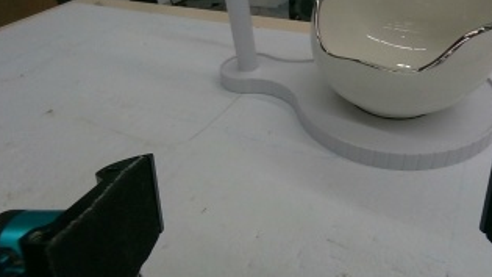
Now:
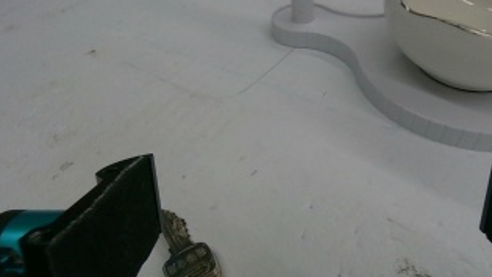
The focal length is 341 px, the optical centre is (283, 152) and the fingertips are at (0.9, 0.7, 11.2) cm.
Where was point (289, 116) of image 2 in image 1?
[237, 155]
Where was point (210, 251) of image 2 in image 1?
out of view
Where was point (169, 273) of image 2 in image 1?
out of view
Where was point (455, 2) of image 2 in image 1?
[375, 44]
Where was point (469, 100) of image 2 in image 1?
[395, 127]
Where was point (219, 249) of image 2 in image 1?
out of view
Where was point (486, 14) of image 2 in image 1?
[400, 52]
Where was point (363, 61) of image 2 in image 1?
[301, 101]
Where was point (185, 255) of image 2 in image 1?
out of view
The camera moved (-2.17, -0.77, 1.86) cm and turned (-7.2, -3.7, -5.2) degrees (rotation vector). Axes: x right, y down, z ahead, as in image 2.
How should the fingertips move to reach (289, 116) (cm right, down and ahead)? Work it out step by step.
Match in image 1: (237, 155)
Lens distortion: small
With the camera's turn undone = (237, 155) rotated by (7.2, 3.7, 5.2) degrees = (261, 109)
Disparity in x = 261 − 289 = -28 px
Pixels from centre = 261 − 283 = -22 px
Depth = (focal length × move right − pixels from centre × move ahead) ÷ disparity = (341 × (-2.17) − (-22) × 1.86) ÷ (-28) = (-739.97 − (-40.92)) ÷ (-28) = -699.05 ÷ (-28) = 25.0 cm
Right of the camera = (x − centre x) × depth ÷ focal length = (289 − 283) × 25.0 ÷ 341 = 0.4 cm
Down from the camera = (y − centre y) × depth ÷ focal length = (116 − 152) × 25.0 ÷ 341 = -2.6 cm
Offset = (right, down, depth) − fingertips = (0.4, -2.6, 25.0) − (0.9, 0.7, 11.2) = (-0.5, -3.3, 13.8) cm
Between the fingers? no
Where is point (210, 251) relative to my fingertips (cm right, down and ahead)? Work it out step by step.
Match in image 1: out of view, so can't triangulate
Depth by eye ≈ 17.0 cm
Right of the camera = (x − centre x) × depth ÷ focal length = (210 − 283) × 17.0 ÷ 341 = -3.6 cm
Down from the camera = (y − centre y) × depth ÷ focal length = (251 − 152) × 17.0 ÷ 341 = 4.9 cm
Offset = (right, down, depth) − fingertips = (-3.6, 4.9, 17.0) − (0.9, 0.7, 11.2) = (-4.5, 4.2, 5.8) cm
Between the fingers? no
